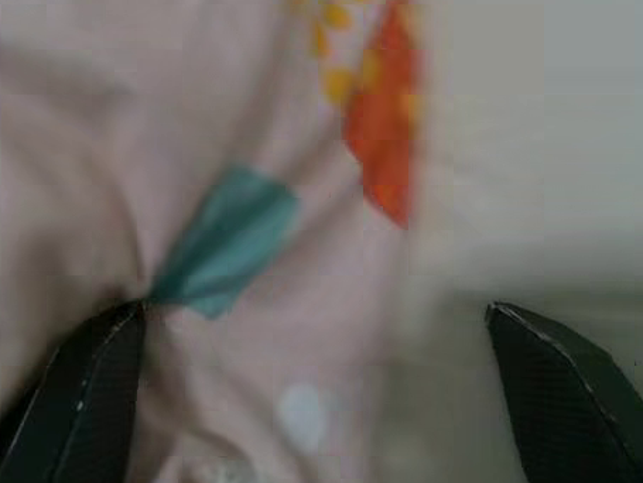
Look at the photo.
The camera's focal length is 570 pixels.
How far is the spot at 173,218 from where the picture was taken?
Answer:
9.2 cm.
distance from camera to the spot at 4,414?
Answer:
6.9 cm.
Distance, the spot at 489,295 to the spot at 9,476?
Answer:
8.6 cm.
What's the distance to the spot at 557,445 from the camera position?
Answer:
8.7 cm.
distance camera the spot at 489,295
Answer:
11.3 cm.
